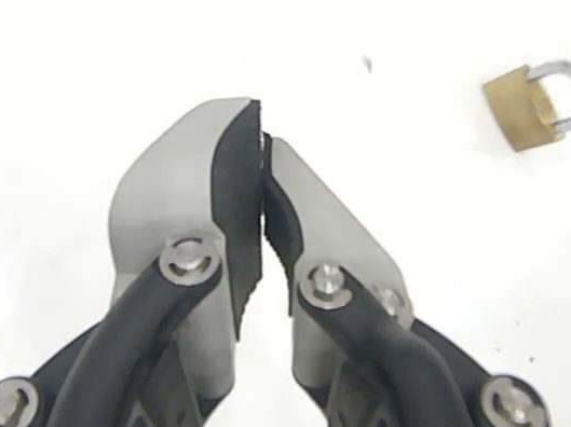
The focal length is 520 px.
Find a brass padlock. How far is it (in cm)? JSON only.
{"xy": [518, 100], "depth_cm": 28.2}
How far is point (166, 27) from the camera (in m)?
0.260
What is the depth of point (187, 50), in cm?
26.0
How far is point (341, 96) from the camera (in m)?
0.278
